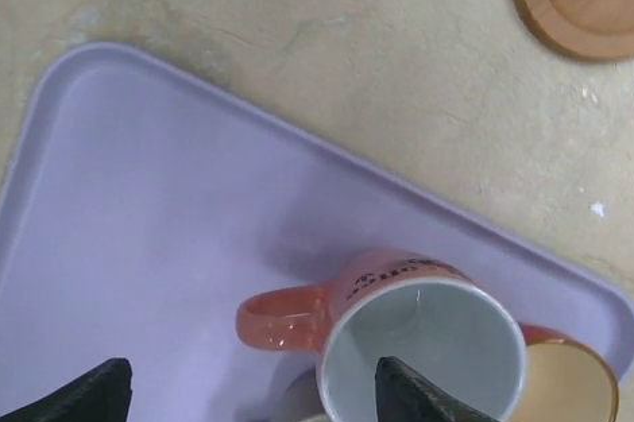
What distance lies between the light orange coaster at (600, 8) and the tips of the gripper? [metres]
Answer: 0.214
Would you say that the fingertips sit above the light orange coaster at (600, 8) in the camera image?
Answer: no
